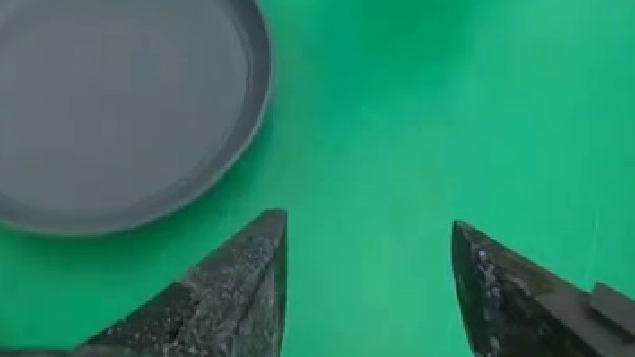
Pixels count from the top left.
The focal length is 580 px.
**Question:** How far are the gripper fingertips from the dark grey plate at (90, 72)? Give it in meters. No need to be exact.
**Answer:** Around 0.26 m to the dark grey plate at (90, 72).

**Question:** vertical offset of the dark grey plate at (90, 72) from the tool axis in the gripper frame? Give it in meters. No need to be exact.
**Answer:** The TCP, moving up or down in the end effector's frame to center on the dark grey plate at (90, 72), needs to go 0.03 m down.

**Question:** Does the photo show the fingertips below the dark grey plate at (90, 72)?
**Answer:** Yes.

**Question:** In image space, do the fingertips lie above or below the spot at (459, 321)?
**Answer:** The fingertips appear above the spot at (459, 321) in the image.

